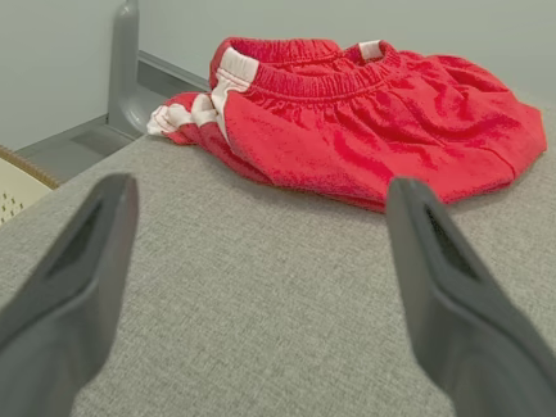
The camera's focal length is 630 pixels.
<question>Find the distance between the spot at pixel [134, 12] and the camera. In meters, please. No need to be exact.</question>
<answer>Approximately 0.83 meters.</answer>
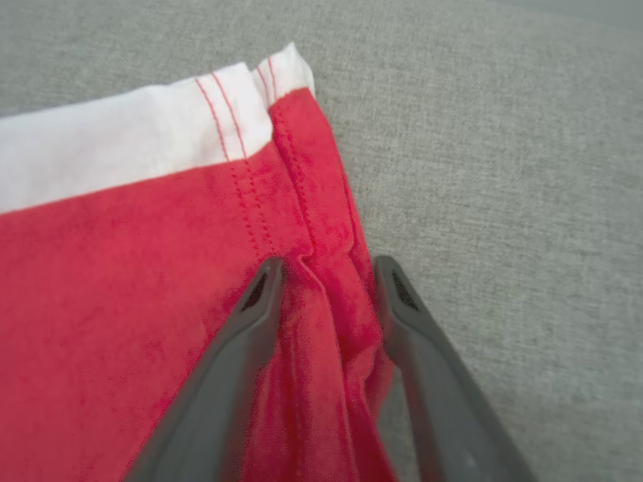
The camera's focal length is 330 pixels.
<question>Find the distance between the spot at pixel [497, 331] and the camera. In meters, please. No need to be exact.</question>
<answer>Approximately 0.10 meters.</answer>
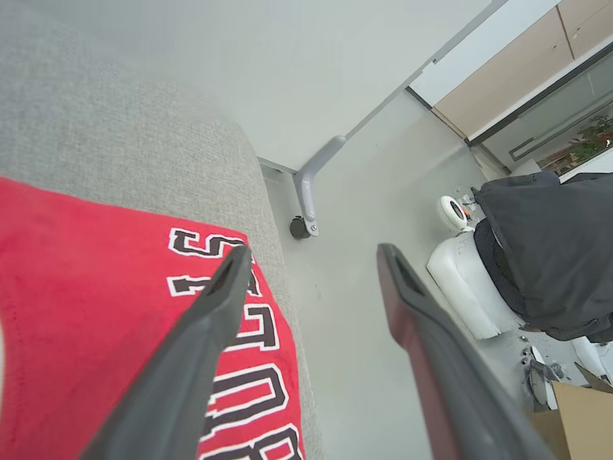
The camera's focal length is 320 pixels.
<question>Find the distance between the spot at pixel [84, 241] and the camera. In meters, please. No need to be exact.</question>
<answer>Approximately 0.14 meters.</answer>
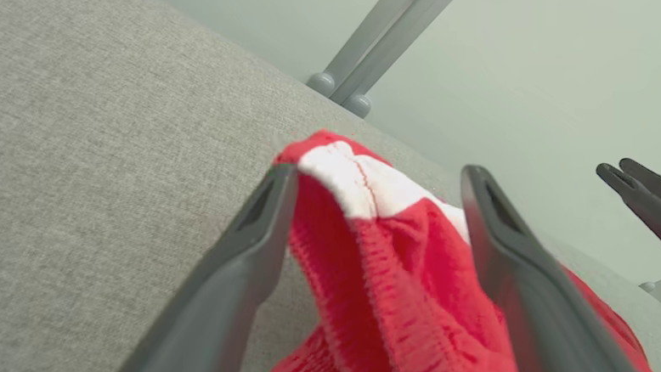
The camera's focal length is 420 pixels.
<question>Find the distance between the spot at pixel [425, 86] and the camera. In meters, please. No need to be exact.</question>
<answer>Approximately 0.63 meters.</answer>
